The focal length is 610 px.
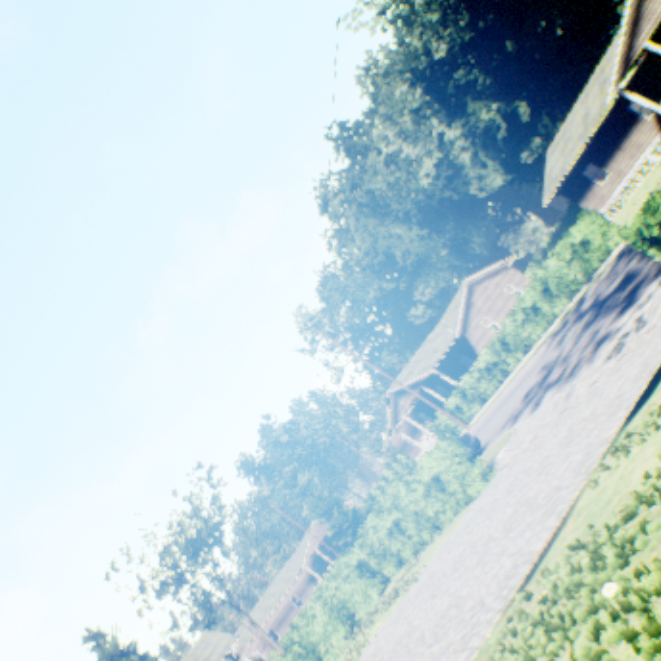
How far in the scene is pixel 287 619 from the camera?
2814 inches

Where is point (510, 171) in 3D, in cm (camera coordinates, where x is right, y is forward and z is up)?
(1729, 6606, 1518)

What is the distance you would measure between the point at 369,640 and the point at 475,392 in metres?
27.6

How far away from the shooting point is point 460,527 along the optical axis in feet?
59.1

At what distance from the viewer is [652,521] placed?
4780 mm

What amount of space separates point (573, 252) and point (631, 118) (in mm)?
15075

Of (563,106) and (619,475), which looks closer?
(619,475)

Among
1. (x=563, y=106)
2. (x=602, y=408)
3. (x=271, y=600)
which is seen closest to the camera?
(x=602, y=408)

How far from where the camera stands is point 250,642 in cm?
6884

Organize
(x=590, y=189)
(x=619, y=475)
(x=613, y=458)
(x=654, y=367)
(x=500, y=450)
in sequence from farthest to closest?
1. (x=590, y=189)
2. (x=500, y=450)
3. (x=654, y=367)
4. (x=613, y=458)
5. (x=619, y=475)

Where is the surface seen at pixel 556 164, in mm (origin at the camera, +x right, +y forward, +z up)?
(15890, 48553, 11572)

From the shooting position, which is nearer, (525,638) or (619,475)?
(525,638)

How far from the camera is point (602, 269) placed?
30528 mm

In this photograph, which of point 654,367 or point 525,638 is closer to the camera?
point 525,638

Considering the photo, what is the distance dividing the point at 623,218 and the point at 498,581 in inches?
1403

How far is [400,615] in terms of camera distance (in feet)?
49.6

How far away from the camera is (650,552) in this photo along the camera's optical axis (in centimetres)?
431

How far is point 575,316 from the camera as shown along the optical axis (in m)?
29.3

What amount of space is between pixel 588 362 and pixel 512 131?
49.6 m

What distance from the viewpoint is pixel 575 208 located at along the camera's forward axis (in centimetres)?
6970

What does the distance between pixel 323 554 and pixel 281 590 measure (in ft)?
24.2

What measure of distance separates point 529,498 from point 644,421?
3468mm

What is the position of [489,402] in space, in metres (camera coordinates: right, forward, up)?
(9.80, 40.37, -4.87)
